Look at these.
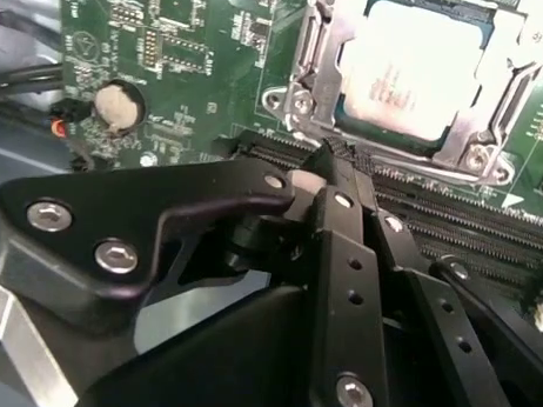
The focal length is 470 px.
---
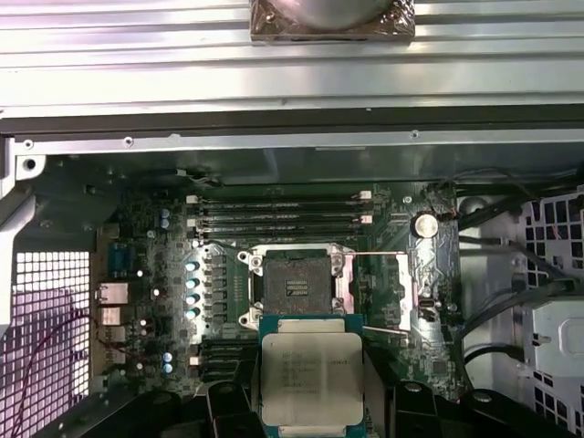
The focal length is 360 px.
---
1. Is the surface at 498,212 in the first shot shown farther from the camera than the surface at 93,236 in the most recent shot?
No
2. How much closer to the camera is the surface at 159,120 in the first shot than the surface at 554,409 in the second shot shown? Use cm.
8.2 cm
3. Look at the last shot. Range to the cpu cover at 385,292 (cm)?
31.6 cm
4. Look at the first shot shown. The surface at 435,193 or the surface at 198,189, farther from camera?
The surface at 435,193
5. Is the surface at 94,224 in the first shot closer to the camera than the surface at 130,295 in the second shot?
Yes
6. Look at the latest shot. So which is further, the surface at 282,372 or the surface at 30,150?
The surface at 30,150
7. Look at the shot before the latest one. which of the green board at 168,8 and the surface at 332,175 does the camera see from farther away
The green board at 168,8
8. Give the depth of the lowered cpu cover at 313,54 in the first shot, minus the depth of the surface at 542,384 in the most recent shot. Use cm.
-13.7 cm
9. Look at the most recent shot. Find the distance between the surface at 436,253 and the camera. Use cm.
31.7 cm
